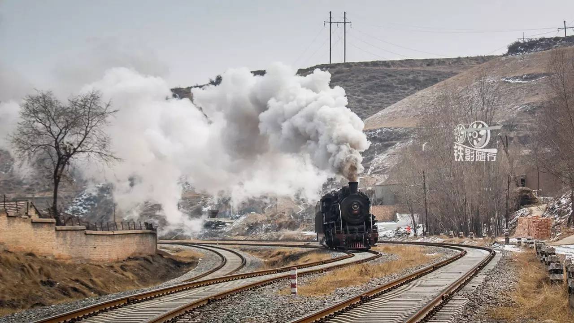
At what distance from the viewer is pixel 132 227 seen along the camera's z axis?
49.0 meters

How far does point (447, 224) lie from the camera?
5425 cm

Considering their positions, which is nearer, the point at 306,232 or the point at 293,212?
the point at 306,232

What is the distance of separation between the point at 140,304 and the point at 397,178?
5877 centimetres

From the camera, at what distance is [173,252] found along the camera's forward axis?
1613 inches

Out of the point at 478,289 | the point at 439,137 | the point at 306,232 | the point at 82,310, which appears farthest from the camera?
the point at 306,232

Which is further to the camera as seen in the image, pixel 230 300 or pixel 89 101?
pixel 89 101

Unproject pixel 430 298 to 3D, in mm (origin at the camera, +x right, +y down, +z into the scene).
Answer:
(2936, 2798, 12656)

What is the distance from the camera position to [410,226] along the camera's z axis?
60.1 m

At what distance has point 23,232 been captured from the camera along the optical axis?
22969 millimetres

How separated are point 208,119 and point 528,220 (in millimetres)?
42665

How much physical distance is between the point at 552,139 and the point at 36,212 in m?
33.9

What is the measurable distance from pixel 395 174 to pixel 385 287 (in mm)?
60767

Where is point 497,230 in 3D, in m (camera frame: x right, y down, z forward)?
(17.26, 5.69, 50.75)

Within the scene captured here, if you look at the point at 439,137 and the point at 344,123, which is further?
the point at 439,137

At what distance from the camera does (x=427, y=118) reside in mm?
54969

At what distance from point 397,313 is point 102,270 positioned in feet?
56.4

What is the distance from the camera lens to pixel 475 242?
129 ft

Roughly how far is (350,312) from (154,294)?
18.0 ft

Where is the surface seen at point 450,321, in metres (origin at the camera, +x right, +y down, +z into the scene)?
(2.60, 2.55, 9.84)

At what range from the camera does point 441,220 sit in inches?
2157

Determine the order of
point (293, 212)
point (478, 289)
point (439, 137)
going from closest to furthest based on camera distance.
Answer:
1. point (478, 289)
2. point (439, 137)
3. point (293, 212)

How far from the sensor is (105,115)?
119 feet
